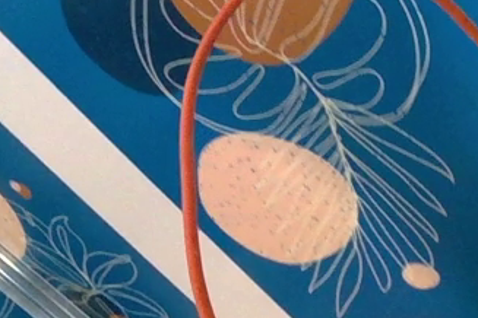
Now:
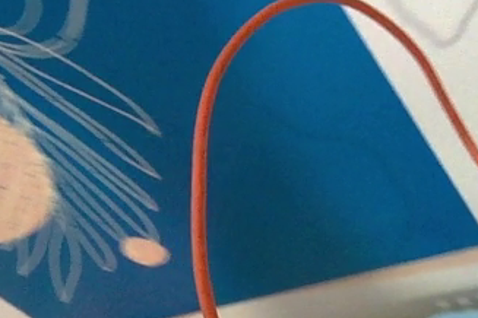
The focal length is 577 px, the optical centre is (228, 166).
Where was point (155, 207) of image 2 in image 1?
[437, 239]
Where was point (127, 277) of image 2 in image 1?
[399, 298]
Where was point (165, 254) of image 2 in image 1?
[436, 279]
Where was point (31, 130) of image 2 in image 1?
[352, 176]
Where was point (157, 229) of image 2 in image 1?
[433, 257]
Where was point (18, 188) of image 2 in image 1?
[328, 220]
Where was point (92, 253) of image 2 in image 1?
[376, 275]
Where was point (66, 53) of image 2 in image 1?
[395, 122]
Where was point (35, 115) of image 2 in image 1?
[359, 165]
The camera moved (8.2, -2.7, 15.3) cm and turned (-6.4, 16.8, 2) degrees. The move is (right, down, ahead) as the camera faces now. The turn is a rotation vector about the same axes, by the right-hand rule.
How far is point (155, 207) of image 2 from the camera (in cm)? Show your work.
In image 1: (437, 239)
Lens distortion: small
Without the rotation = (437, 239) rotated by (6.4, -16.8, -2) degrees = (260, 167)
Shift in x = 260 - 155 = 105 px
Pixels from centre = 260 - 228 = 32 px
Depth = (focal length × move right - pixels from centre × move ahead) / shift = (577 × 8.2 - 32 × 15.3) / 105 = (4731.4 - 489.6) / 105 = 4241.8 / 105 = 40.4 cm
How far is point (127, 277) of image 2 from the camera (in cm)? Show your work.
In image 1: (399, 298)
Lens distortion: small
Without the rotation = (399, 298) rotated by (6.4, -16.8, -2) degrees = (227, 224)
Shift in x = 227 - 127 = 100 px
Pixels from centre = 227 - 228 = -1 px
Depth = (focal length × move right - pixels from centre × move ahead) / shift = (577 × 8.2 - (-1) × 15.3) / 100 = (4731.4 - (-15.3)) / 100 = 4746.7 / 100 = 47.5 cm
